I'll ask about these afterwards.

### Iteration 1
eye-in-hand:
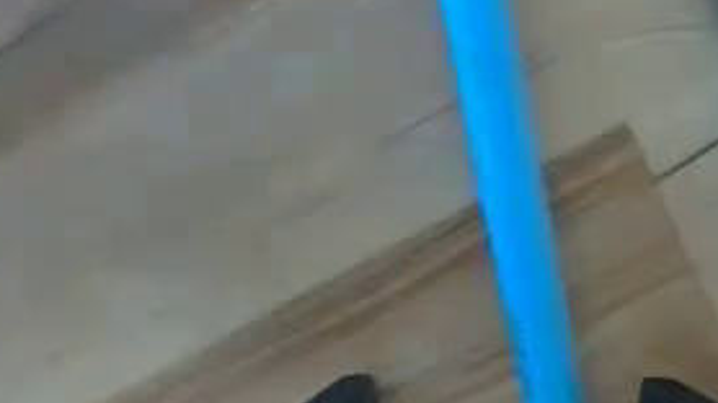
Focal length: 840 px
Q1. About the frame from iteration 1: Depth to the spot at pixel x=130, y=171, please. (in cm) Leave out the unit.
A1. 9.9


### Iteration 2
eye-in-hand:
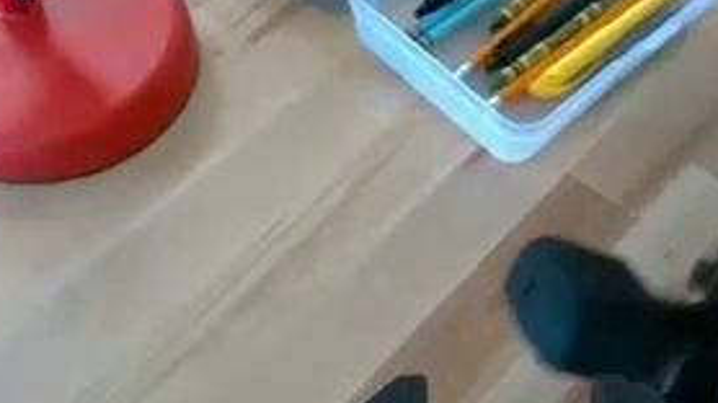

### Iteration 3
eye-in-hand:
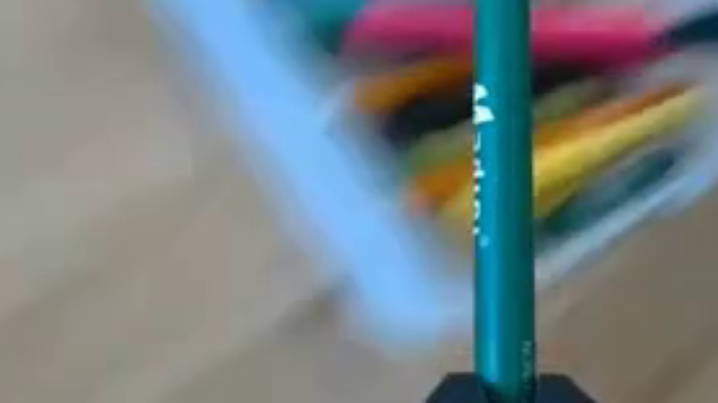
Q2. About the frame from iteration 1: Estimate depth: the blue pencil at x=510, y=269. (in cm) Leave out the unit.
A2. 9.6

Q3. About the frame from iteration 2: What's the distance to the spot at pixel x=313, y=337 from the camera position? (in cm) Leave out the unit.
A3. 37.9


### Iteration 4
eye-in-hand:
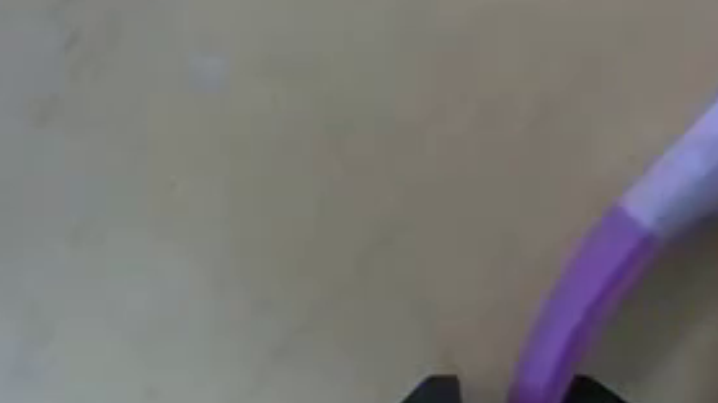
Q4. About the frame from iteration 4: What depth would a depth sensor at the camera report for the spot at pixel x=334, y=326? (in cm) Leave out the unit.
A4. 10.7

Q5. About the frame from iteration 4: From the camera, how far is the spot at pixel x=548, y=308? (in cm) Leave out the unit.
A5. 10.3

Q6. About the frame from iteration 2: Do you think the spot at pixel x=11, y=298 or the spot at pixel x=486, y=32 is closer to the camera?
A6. spot at pixel x=11, y=298

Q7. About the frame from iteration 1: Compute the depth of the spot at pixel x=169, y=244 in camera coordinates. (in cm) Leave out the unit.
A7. 10.1

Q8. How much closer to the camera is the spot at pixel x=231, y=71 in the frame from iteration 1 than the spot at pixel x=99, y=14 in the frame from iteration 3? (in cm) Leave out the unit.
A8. 13.0

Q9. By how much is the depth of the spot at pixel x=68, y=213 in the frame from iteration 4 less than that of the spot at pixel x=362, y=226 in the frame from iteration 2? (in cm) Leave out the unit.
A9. 30.8

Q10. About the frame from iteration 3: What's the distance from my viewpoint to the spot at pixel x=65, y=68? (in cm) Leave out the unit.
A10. 21.1

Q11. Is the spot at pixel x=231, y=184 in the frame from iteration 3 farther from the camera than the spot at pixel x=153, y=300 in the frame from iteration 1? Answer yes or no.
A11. Yes.

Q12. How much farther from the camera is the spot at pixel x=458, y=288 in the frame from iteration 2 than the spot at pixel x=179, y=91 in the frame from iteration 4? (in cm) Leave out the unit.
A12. 29.2

